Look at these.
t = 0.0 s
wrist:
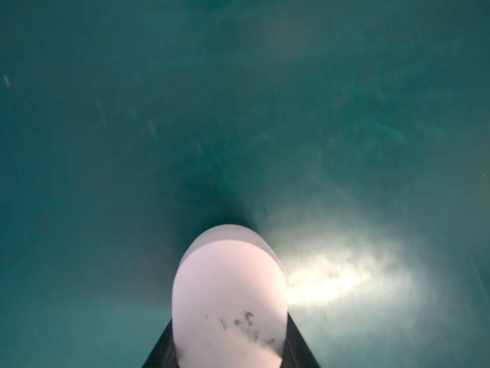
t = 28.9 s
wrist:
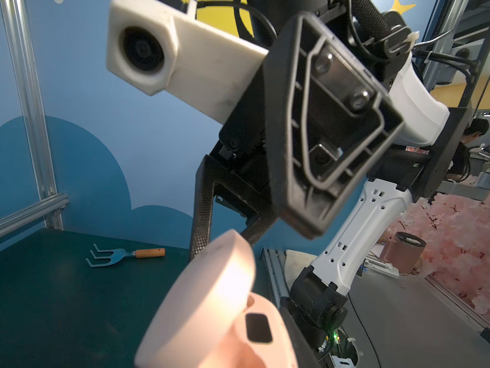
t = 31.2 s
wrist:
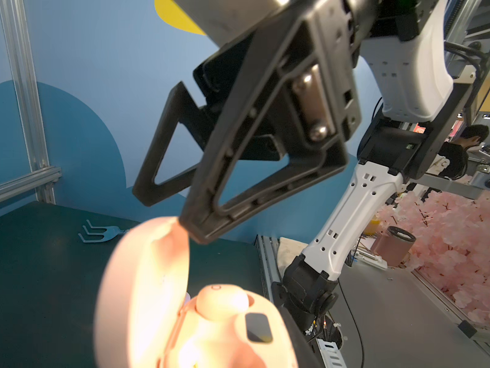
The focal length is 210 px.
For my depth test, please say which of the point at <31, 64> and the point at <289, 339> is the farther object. the point at <31, 64>
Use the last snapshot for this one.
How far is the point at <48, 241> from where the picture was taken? roughly 443 mm
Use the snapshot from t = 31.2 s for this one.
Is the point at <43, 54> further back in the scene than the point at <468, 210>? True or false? false
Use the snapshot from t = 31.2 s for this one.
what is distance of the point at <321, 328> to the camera roughly 436 mm
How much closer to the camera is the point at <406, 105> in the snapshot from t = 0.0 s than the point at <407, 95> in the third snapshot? 202 mm
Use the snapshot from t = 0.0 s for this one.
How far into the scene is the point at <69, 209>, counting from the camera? roughly 85 mm
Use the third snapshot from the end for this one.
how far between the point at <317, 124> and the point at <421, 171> roughly 49 mm
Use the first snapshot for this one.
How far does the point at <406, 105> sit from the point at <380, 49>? roughly 23 mm
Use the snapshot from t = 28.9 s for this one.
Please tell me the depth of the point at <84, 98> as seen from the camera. roughly 540 mm
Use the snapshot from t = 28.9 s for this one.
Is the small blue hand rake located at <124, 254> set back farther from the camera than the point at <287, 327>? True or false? true
